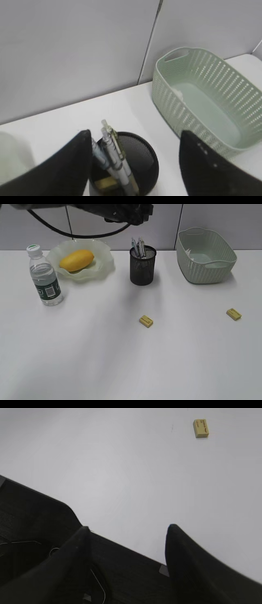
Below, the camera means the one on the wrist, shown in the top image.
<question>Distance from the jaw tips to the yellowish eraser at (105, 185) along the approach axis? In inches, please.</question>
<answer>4.0 in</answer>
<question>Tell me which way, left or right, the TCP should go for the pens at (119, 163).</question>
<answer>Left</answer>
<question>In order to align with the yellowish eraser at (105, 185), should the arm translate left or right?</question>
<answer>Left</answer>
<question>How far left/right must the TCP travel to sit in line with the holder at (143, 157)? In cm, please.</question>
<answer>Right: 1.3 cm</answer>
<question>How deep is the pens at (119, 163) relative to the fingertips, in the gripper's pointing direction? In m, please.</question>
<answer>0.102 m</answer>
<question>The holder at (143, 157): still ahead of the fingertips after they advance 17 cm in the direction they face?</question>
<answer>No</answer>
